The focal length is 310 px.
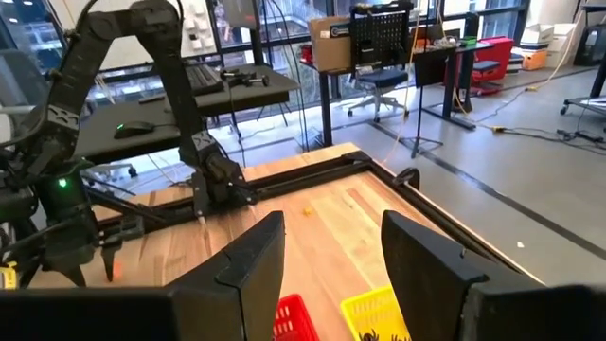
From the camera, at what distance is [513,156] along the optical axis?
8.204ft

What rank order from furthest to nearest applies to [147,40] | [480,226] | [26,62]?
1. [26,62]
2. [480,226]
3. [147,40]

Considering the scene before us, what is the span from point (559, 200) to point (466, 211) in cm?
60.7

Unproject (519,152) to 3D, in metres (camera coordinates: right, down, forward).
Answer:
(1.752, -0.142, 2.537)

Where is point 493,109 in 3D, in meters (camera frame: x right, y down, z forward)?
(2.088, -0.685, 3.445)

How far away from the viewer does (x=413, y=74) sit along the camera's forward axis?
3.588 meters

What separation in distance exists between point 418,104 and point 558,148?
4.574 feet

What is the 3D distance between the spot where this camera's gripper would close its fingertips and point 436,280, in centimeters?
4.4

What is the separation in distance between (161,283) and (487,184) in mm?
2263

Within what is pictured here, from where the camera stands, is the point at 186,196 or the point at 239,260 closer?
the point at 239,260

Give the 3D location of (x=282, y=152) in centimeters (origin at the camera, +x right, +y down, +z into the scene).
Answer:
(-24.5, -16.7, 286.4)

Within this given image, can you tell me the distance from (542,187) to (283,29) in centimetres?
283.6

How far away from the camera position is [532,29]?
4.443m

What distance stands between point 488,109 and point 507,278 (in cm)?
400.5

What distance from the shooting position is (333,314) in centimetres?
43.4

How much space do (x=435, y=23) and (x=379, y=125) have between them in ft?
3.643

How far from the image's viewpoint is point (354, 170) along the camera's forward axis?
774 mm

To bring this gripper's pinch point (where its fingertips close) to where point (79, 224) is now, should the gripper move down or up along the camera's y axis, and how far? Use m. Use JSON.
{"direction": "down", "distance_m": 0.064}

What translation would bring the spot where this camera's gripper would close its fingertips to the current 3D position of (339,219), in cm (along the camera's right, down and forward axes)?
(5.1, 8.2, 51.7)

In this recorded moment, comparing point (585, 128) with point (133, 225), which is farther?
point (585, 128)

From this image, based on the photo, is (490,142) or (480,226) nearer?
(480,226)

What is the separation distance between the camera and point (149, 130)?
99.5 centimetres

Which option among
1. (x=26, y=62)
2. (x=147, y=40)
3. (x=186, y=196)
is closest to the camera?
(x=147, y=40)

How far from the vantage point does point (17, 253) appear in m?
0.441

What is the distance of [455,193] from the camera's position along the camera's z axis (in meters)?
2.131

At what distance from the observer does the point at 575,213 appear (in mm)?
1829

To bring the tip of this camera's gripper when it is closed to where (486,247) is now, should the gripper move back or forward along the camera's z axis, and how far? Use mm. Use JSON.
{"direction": "forward", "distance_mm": 387}
